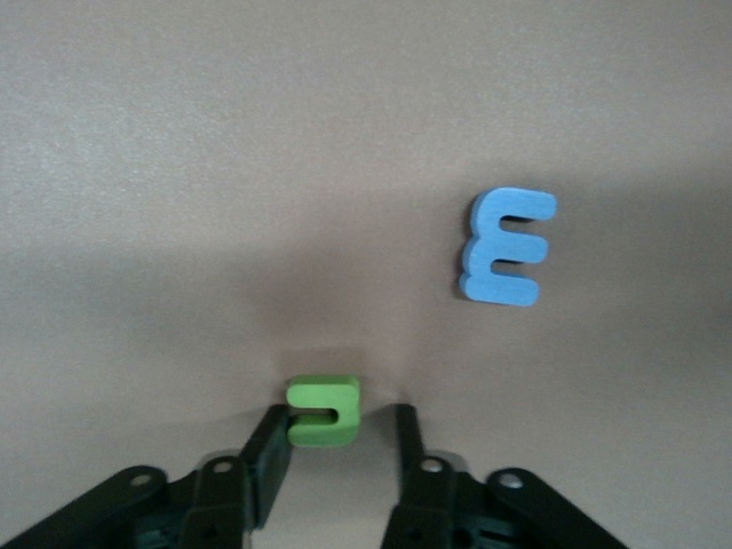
nearer of the spot at pixel (x=633, y=429) and the spot at pixel (x=219, y=466): The spot at pixel (x=219, y=466)
distant one of the spot at pixel (x=136, y=404), the spot at pixel (x=344, y=30): The spot at pixel (x=136, y=404)
Distance (the small green letter at pixel (x=348, y=410), the spot at pixel (x=370, y=310)): 3.3 cm
direct distance the spot at pixel (x=136, y=404)–the spot at pixel (x=515, y=85): 16.3 cm
estimated depth of the small green letter at pixel (x=348, y=410): 14.3 cm
the spot at pixel (x=344, y=30) → the spot at pixel (x=376, y=528) length: 17.1 cm
the spot at pixel (x=376, y=528) z distance from camera: 16.4 cm
the spot at pixel (x=370, y=310) camera depth: 14.8 cm
